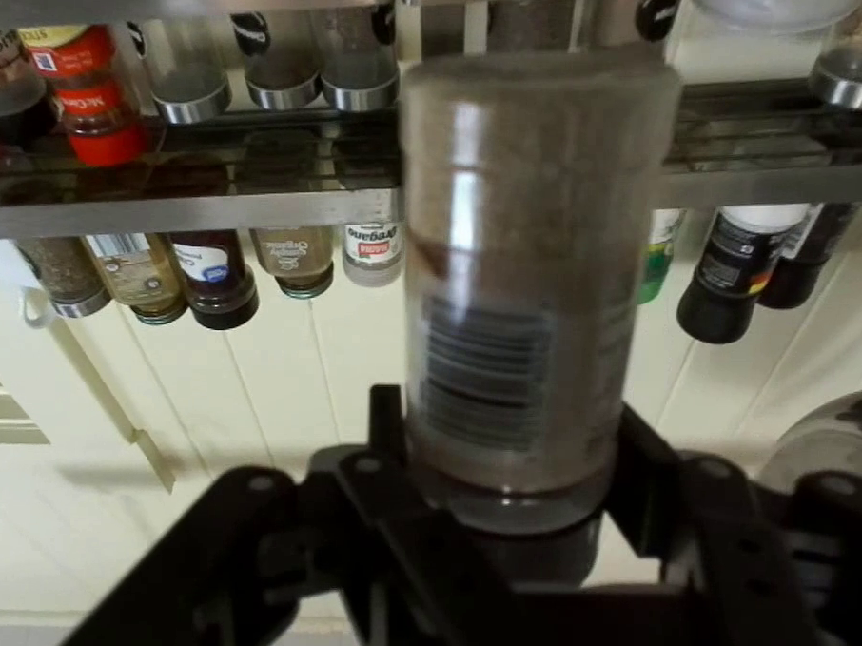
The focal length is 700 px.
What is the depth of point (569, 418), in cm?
12.7
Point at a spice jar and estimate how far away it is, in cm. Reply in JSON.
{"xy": [272, 34], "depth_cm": 37.1}
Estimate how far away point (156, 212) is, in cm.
40.9
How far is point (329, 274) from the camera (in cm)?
49.8
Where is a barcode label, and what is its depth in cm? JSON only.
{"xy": [488, 345], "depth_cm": 12.2}
